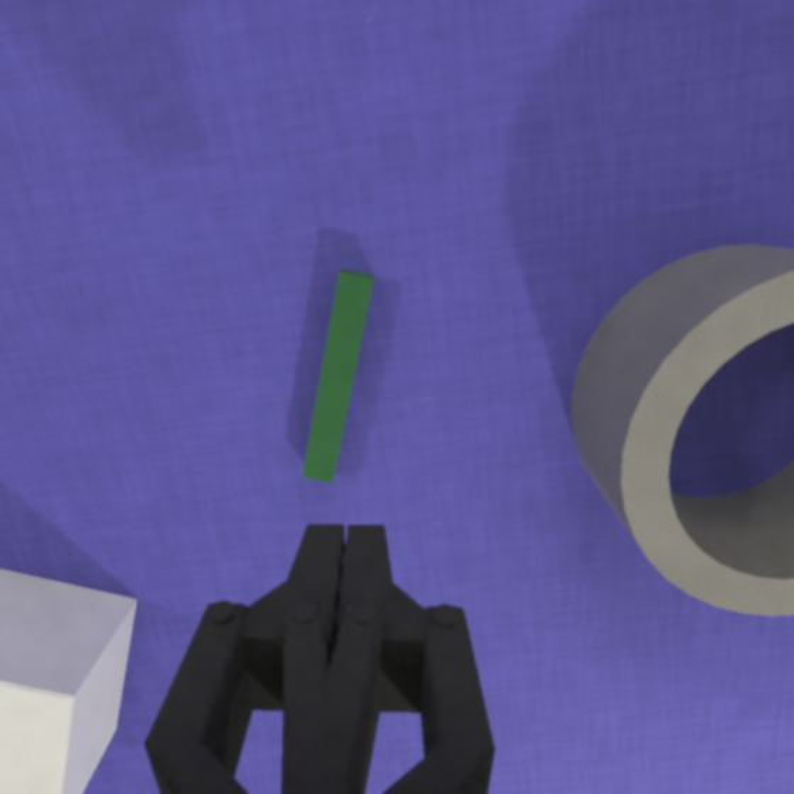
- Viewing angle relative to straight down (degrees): 19
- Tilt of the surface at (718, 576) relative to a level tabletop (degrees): 0
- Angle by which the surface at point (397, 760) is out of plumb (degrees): 90
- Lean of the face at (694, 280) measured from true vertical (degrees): 0
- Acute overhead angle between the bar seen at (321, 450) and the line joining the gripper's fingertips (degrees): 79
